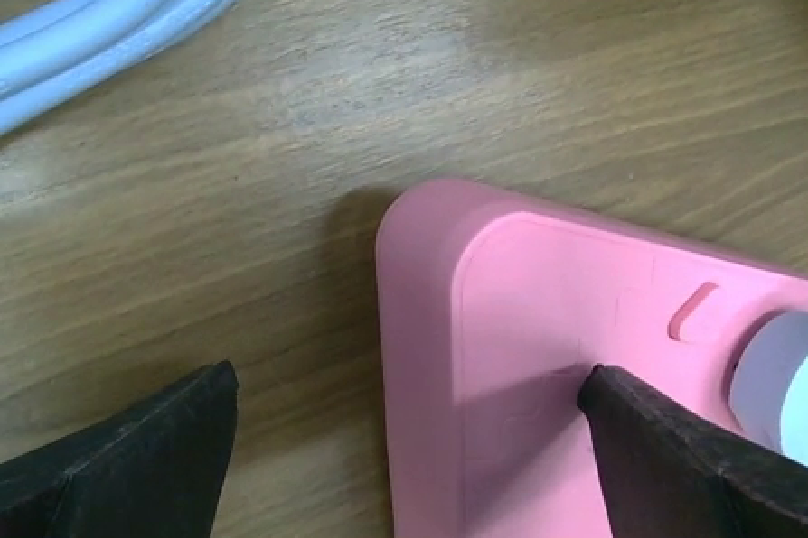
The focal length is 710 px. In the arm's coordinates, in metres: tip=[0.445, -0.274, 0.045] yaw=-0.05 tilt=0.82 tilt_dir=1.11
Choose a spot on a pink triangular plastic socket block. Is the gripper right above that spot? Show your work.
Pink triangular plastic socket block: pixel (579, 454)
Where the gripper would land: (411, 377)
Gap right in the picture ≈ 0.034 m
Gap up in the picture ≈ -0.017 m
Picture right, in the arm's axes = (cos(yaw), sin(yaw)) = (cos(-0.05), sin(-0.05)) = (0.999, -0.050)
Picture up, in the arm's axes = (-sin(yaw), cos(yaw)) = (0.050, 0.999)
Move = gap right × picture right + gap up × picture up = 0.034 × (0.999, -0.050) + (-0.017) × (0.050, 0.999) = (0.033, -0.019) m
Target = tip + move = (0.445, -0.274) + (0.033, -0.019) = (0.478, -0.293) m
Distance to move = √(0.033² + (-0.019)²) = 0.038 m
Lined up (within 0.02 m)? 0.038 ≥ 0.02, so no
